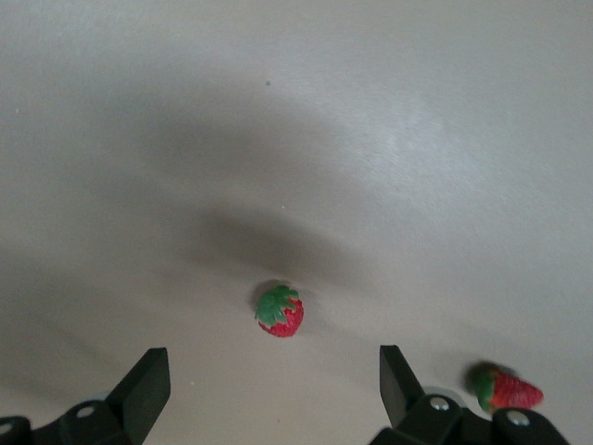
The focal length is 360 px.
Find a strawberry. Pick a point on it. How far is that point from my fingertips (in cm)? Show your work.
Where the fingertips would meet: pixel (275, 354), depth ≈ 16.4 cm
Strawberry: pixel (279, 311), depth ≈ 22.3 cm
Ahead = object depth - fingertip depth = 22.3 - 16.4 = 5.9 cm
Right of the fingertips ≈ -0.1 cm
Down from the fingertips ≈ -0.6 cm
Straight-line distance = √(ahead² + right² + down²) = √(5.9² + (-0.1)² + (-0.6)²) = 5.9 cm
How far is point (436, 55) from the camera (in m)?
0.20
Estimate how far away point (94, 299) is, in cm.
24.8
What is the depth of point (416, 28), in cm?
19.9
